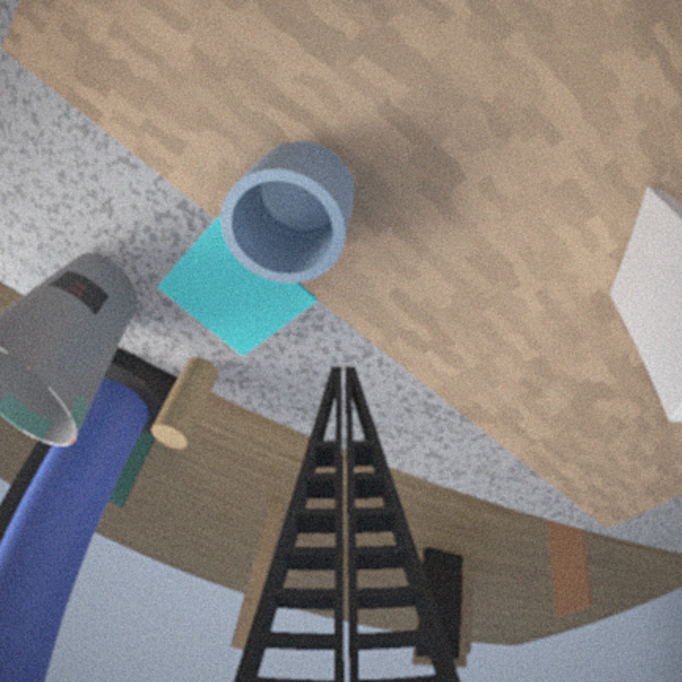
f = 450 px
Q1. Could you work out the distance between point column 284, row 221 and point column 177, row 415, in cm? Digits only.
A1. 14

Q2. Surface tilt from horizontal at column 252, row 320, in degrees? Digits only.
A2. 0

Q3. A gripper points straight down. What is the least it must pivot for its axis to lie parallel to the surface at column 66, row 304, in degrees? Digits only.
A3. 7

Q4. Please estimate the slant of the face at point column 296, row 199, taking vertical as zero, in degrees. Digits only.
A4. 90

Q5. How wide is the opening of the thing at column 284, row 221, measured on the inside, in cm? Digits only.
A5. 5

